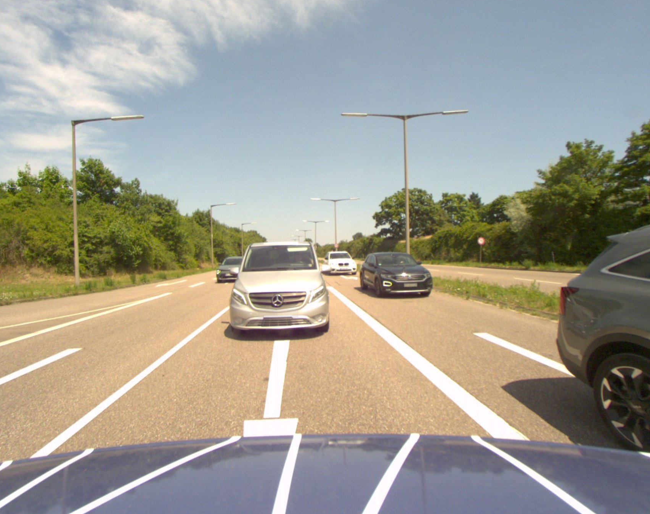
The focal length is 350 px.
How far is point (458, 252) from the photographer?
137 ft

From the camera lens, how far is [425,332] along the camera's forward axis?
7.28 meters

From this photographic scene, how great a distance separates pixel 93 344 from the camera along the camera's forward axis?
261 inches

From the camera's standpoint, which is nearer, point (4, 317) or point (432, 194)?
point (4, 317)

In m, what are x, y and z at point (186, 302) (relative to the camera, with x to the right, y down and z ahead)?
(-5.38, 1.73, 12.92)

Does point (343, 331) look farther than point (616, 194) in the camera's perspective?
No

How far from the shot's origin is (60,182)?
91.5ft

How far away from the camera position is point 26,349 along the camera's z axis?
20.8 feet

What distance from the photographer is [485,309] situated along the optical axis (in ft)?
32.6

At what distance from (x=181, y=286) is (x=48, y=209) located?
1124cm

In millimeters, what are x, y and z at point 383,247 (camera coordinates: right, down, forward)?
(11731, -1833, 73117)

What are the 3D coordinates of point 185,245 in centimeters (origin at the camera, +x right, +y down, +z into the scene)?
(-1723, -133, 4118)

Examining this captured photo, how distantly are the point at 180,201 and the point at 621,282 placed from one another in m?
45.2

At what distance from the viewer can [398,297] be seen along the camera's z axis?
12.8 meters

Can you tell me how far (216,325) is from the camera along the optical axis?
27.0ft

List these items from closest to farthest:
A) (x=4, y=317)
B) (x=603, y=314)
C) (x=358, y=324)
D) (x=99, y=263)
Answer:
(x=603, y=314) < (x=358, y=324) < (x=4, y=317) < (x=99, y=263)

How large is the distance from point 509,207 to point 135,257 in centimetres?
3095

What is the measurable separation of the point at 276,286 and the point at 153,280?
67.0 ft

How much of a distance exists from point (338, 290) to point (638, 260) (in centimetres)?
1277

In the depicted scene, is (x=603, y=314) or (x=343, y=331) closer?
(x=603, y=314)

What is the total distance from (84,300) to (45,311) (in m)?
3.04

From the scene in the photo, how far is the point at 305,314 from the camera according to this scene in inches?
237

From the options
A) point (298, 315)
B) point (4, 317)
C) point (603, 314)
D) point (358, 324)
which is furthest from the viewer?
point (4, 317)
